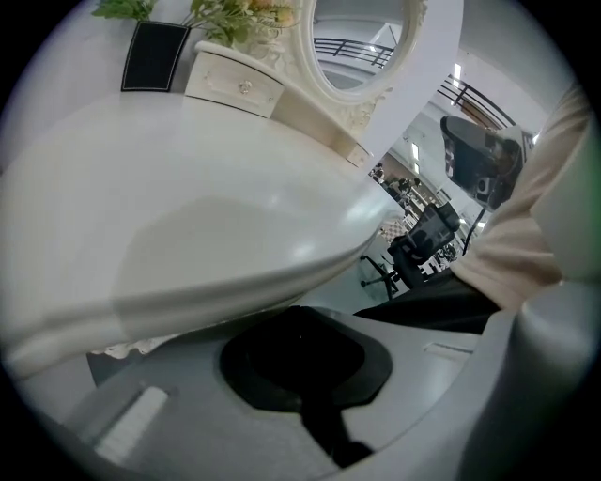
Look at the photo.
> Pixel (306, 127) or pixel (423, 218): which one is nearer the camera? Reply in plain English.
Pixel (306, 127) is in front.
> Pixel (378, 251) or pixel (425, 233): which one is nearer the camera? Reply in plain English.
Pixel (425, 233) is in front.
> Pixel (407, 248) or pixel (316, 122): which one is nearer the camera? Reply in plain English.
Pixel (316, 122) is in front.
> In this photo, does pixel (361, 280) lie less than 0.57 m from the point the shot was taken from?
no
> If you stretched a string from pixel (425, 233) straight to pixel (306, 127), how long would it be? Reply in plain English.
About 1.57 m.
